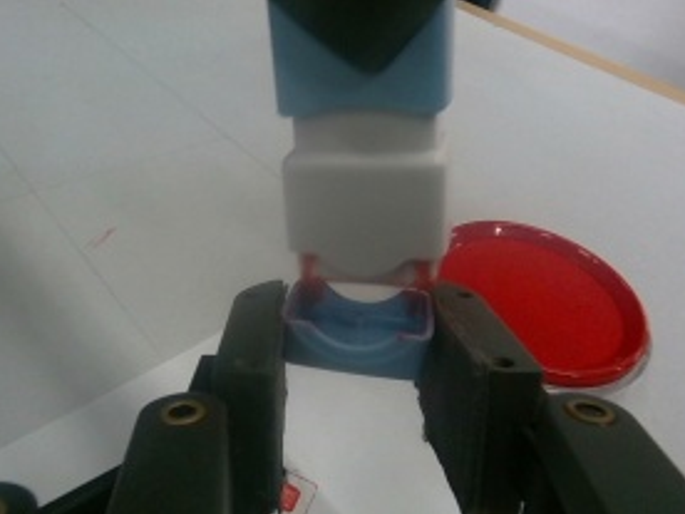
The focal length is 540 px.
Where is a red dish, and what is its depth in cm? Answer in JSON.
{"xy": [562, 301], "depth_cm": 18.3}
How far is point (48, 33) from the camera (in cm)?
31.4
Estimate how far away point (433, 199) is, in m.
0.082
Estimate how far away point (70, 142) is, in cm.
23.8
